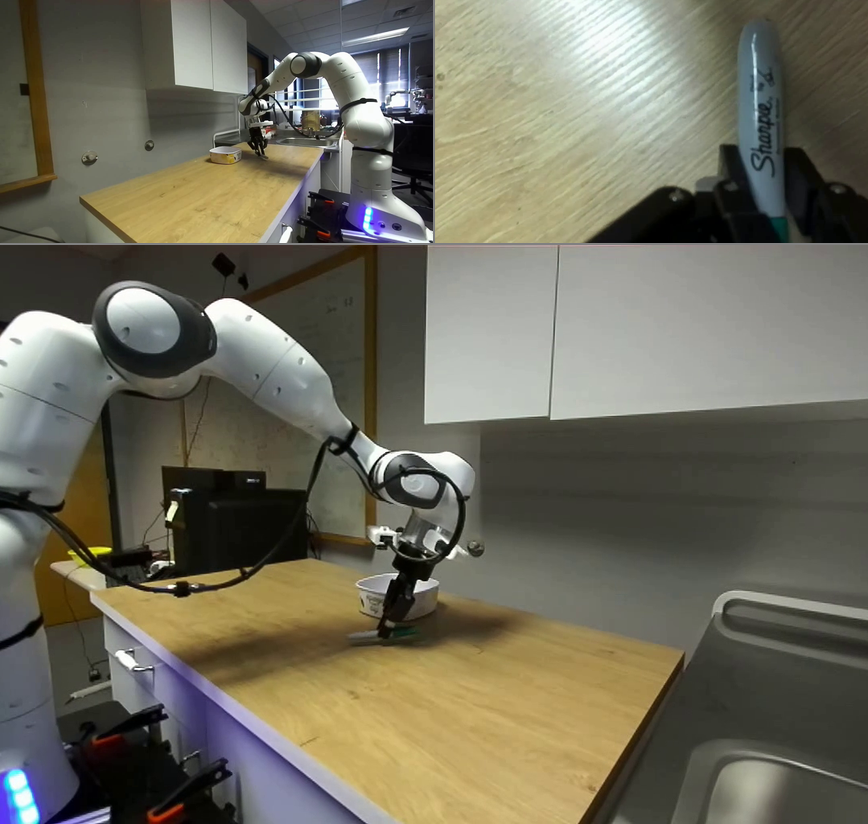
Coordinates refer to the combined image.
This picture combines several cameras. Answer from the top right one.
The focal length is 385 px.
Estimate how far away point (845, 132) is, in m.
0.192
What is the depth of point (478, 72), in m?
0.202
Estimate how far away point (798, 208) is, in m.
0.150
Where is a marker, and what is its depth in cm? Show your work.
Pixel: (761, 99)
Endpoints: (738, 134), (782, 132)
Apparent size = √((782 - 738)² + (134 - 132)²) = 44 px
Physical size ≈ 1.8 cm
Distance from the camera = focal length · physical size / apparent size = 385 · 1.8 / 44 = 15.8 cm
